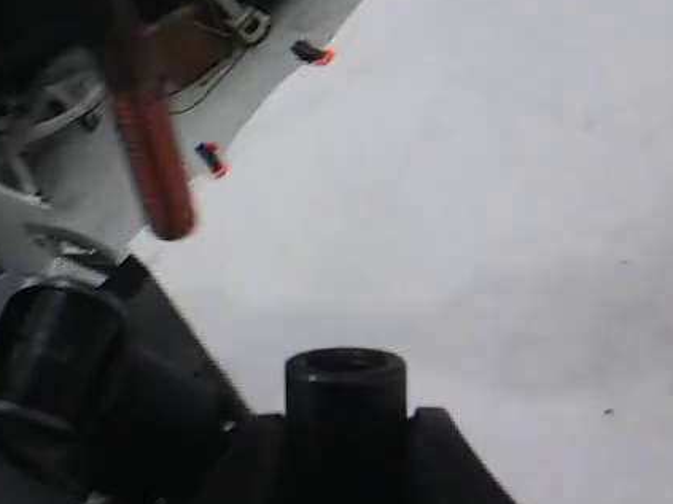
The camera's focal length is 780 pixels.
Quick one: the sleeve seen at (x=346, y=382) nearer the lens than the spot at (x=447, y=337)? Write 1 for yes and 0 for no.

1

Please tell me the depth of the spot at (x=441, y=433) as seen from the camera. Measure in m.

About 0.107 meters

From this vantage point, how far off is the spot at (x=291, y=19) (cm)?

About 263.0 centimeters

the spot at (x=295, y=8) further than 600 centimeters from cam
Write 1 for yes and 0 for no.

0

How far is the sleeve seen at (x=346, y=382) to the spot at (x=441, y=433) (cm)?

About 1.5 centimeters

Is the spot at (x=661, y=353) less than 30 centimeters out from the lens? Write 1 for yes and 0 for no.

0

